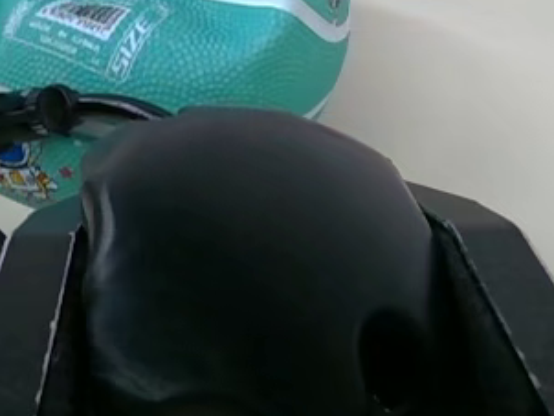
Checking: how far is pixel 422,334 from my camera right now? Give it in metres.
Around 0.069 metres
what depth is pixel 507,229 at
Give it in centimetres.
Around 7.8 centimetres
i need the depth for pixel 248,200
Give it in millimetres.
Around 69 millimetres
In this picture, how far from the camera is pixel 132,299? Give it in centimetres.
Around 6.4 centimetres
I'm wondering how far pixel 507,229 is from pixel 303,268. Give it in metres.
Around 0.025 metres
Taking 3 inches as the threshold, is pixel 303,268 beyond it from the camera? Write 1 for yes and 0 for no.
0
